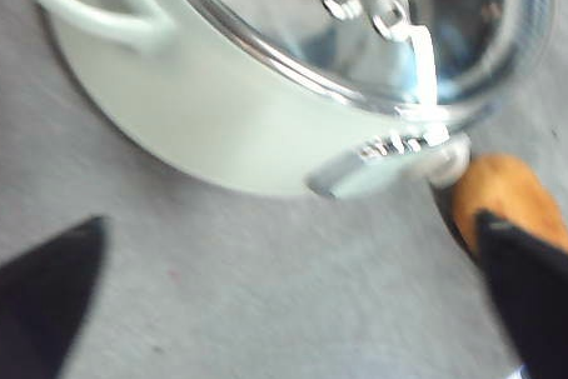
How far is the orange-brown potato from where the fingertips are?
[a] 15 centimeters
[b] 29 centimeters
b
